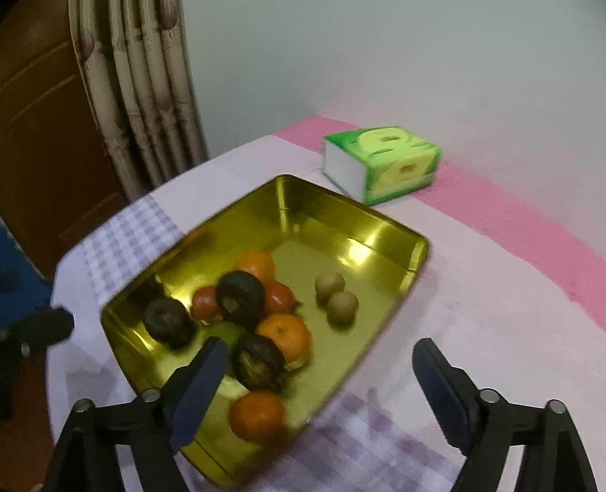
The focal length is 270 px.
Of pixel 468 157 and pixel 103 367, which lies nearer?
pixel 103 367

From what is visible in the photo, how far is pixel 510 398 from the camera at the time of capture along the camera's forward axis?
14.6 cm

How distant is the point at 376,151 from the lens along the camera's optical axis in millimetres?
294

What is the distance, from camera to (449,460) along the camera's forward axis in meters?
0.12

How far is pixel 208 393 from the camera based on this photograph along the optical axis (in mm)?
85

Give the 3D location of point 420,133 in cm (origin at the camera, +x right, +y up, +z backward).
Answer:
(20.7, 20.8, -42.0)

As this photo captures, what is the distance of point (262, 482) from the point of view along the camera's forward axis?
0.13 metres

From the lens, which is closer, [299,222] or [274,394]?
[274,394]

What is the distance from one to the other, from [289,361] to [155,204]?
31.3 centimetres

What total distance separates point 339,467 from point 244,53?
863 mm

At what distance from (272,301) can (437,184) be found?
0.31 metres

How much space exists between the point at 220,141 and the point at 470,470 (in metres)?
1.12

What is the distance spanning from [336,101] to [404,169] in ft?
1.00

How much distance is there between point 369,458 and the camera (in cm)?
13.6

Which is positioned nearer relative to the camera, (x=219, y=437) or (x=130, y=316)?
(x=219, y=437)

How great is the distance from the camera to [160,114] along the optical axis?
861 mm

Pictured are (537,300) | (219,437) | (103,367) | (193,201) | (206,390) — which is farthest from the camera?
(193,201)

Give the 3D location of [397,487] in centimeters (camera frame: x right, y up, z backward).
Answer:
(6.2, -16.2, -11.7)

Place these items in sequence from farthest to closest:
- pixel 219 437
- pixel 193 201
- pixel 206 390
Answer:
pixel 193 201 → pixel 219 437 → pixel 206 390

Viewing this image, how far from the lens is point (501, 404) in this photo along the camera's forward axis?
54 mm

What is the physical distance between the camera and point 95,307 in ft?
0.75

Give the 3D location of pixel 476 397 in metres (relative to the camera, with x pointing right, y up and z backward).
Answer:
(0.054, -0.047, -0.061)

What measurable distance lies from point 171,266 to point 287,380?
14.2 cm
